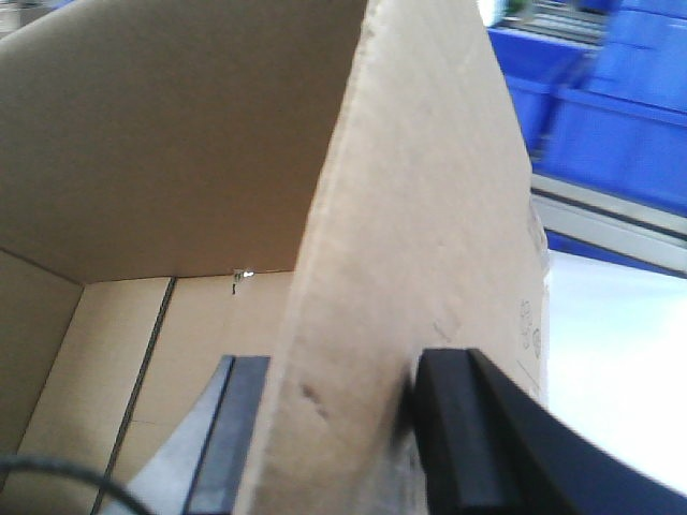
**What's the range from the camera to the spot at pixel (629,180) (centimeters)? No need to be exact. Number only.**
84

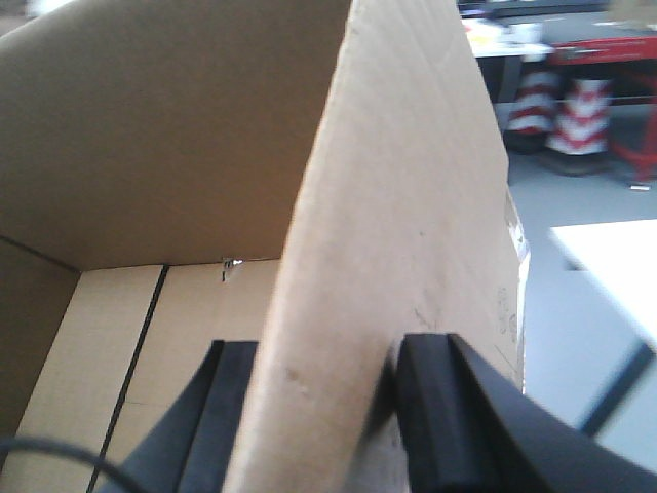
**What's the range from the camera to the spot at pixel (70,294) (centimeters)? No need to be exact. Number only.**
45

